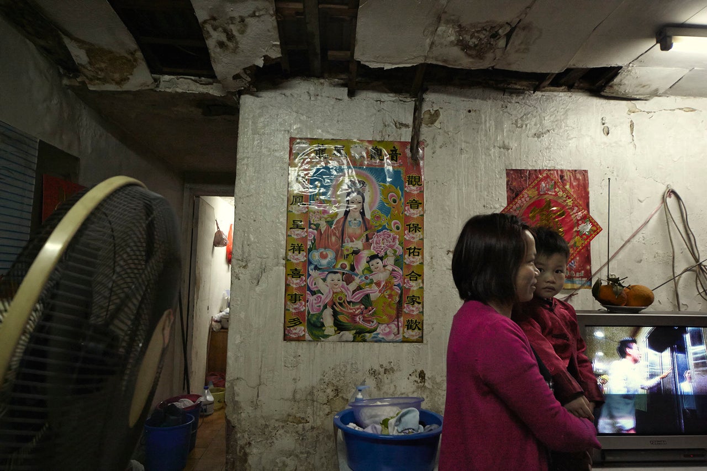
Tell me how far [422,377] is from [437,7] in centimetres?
192

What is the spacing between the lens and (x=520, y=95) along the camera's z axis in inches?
99.2

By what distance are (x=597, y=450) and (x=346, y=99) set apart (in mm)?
2270

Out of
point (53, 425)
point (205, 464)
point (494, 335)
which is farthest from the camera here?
point (205, 464)

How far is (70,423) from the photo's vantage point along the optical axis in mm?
520

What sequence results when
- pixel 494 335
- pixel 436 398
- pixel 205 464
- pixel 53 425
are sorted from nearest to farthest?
pixel 53 425
pixel 494 335
pixel 436 398
pixel 205 464

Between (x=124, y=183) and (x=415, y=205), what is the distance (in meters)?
1.92

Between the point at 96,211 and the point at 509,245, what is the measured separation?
3.44 ft

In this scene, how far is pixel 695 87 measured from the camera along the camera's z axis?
249cm

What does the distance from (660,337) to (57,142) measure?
341 cm

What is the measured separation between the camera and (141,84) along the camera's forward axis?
2.36 m

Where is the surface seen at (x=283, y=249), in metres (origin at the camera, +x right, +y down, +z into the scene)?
(-0.41, 0.08, 2.33)

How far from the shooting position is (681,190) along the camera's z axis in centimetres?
252

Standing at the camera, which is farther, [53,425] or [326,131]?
[326,131]

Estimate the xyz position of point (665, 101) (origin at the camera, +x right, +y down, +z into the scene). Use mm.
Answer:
(1986, -851, 2576)

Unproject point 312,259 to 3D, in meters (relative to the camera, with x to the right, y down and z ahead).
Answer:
(-0.24, 0.14, 2.34)

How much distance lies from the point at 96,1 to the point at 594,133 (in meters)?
2.80

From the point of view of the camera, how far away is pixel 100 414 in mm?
562

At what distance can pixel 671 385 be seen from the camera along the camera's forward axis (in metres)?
1.96

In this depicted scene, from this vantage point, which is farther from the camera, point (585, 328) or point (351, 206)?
point (351, 206)

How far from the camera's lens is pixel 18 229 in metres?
2.03

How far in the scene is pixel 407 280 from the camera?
236 centimetres

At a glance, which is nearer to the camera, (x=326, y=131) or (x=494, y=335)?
(x=494, y=335)
